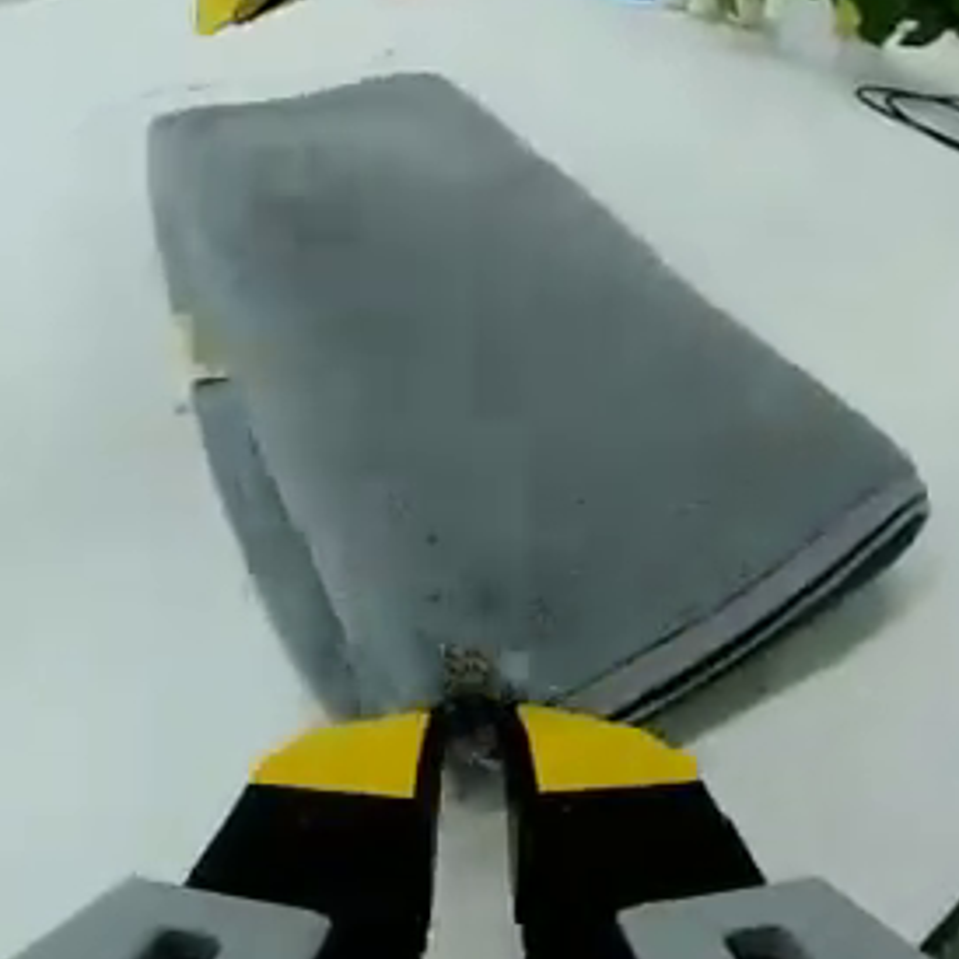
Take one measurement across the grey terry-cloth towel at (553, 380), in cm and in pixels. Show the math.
Real span ≈ 17.1 cm
Edges: (213, 455), (753, 337)
Apparent span = √((753 - 213)² + (455 - 337)²) = 553 px
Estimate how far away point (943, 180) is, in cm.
51.1
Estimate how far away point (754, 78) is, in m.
0.648
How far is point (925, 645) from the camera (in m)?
0.178
